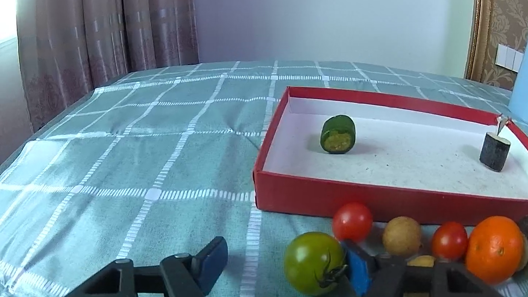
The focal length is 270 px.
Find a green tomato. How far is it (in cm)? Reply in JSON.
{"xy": [313, 256], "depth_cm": 12.8}
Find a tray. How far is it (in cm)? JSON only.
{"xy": [412, 163], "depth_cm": 24.7}
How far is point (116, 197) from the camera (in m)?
0.20
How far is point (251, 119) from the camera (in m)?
0.32
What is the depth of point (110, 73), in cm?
69.8
